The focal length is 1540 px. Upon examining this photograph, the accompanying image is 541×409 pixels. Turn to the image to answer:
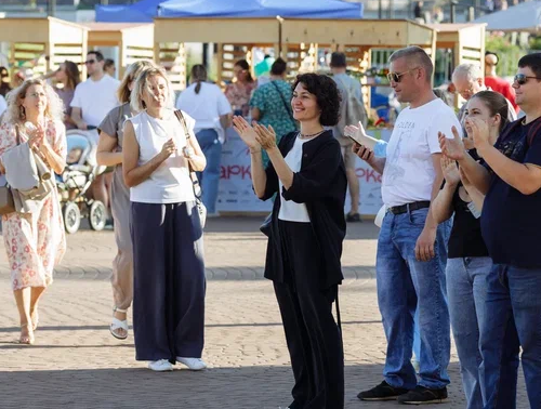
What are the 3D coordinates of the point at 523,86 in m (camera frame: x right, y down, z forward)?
(1.02, -0.48, 6.23)

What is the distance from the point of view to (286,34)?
2049 centimetres

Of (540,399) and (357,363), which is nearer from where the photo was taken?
(540,399)

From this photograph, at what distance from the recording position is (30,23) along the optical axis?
67.6 feet

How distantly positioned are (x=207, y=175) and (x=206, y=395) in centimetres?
1035

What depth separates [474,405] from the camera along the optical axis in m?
6.61

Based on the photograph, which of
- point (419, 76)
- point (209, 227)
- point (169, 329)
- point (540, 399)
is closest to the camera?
point (540, 399)

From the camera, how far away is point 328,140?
7.20 meters

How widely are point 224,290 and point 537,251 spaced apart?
21.0 ft

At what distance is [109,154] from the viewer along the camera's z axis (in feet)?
31.6

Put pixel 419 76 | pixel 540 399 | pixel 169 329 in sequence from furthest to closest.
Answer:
pixel 169 329
pixel 419 76
pixel 540 399

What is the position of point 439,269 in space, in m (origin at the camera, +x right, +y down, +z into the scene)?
(0.84, 0.32, 7.69)

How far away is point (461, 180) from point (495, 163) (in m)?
0.35

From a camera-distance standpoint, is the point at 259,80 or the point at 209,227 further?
the point at 259,80

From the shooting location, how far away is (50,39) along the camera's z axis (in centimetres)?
2040

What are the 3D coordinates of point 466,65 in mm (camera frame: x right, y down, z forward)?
(1256, -889, 9877)

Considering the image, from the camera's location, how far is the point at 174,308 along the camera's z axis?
906cm

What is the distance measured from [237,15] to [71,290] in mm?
11891

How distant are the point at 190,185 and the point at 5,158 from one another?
4.88 ft

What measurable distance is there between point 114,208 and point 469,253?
13.7 feet

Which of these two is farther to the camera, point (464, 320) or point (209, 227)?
point (209, 227)

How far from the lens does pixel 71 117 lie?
1773 cm

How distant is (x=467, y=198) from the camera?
6.45 m
